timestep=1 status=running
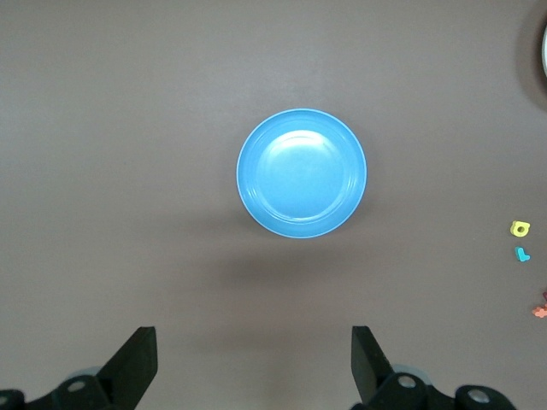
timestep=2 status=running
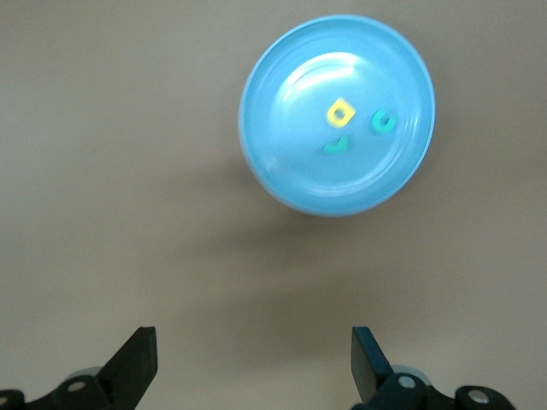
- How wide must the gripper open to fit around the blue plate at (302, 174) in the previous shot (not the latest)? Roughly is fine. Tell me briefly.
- Close to 199 millimeters.
